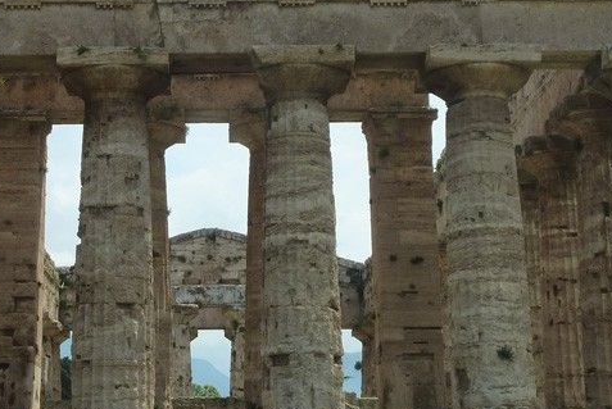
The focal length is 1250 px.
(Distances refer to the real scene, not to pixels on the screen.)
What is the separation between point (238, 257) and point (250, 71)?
21507mm

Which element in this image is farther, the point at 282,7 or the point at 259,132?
the point at 259,132

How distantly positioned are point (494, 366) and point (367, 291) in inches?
636

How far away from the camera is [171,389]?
34380mm

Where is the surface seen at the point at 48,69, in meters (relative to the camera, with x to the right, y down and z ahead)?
(-5.36, -2.80, 25.72)

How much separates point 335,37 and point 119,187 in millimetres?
5320

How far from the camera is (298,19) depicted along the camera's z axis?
25.5 metres

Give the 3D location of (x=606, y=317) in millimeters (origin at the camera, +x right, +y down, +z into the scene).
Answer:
(6907, 2595, 29696)

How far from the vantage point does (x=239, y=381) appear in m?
44.9

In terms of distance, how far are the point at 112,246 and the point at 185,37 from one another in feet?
14.8

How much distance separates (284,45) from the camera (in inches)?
989

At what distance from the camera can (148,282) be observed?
2465 cm

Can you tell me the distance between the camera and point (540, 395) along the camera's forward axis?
32.8 metres

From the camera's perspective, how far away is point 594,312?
2988cm

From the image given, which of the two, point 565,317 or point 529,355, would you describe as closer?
point 529,355

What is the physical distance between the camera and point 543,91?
3135cm

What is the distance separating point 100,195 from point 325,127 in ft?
15.6

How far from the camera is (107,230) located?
24496 millimetres

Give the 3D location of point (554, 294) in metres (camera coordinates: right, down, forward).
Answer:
(6.20, 2.23, 32.03)

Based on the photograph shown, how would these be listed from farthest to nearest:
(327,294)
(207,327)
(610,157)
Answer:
(207,327) > (610,157) > (327,294)

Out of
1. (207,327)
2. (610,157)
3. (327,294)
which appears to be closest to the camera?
(327,294)

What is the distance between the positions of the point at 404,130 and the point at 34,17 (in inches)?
395

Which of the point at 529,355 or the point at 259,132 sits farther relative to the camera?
the point at 259,132
